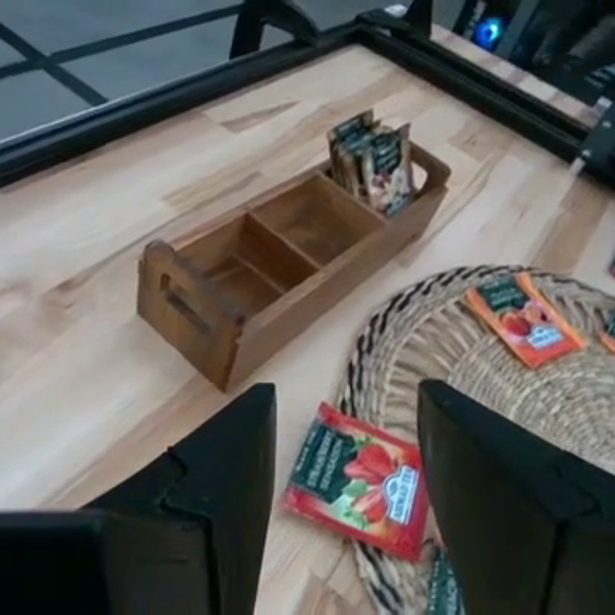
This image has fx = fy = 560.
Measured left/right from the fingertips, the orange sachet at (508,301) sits 14.7 cm to the right.
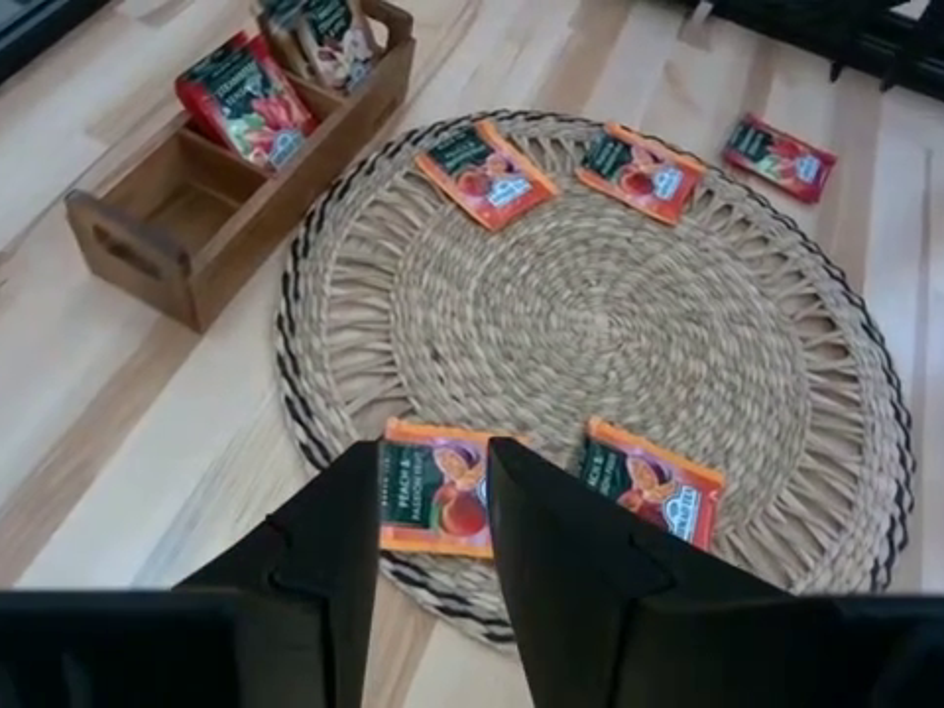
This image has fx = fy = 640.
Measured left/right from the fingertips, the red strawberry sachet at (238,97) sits 9.2 cm to the left.
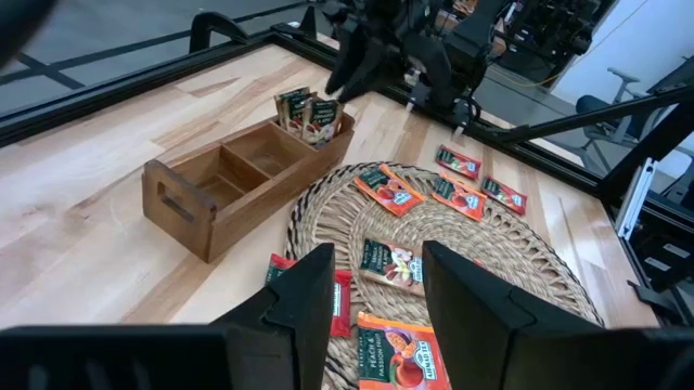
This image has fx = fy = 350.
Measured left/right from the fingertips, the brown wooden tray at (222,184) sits 13.5 cm to the left.
